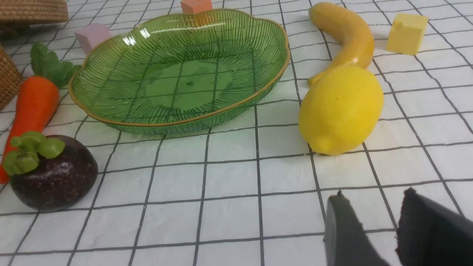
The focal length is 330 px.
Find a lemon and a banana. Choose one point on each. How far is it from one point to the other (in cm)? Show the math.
Lemon: pixel (342, 102), depth ~ 25.7 cm
Banana: pixel (337, 21), depth ~ 42.0 cm
Difference across the image ~ 12.6 cm
Depth difference = 42.0 - 25.7 = 16.3 cm
Total distance = sqrt(difference across the image**2 + depth difference**2) = sqrt(12.6**2 + 16.3**2) = 20.6 cm
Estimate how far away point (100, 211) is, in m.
0.284
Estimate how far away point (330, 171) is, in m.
0.282
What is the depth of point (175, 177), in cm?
30.0
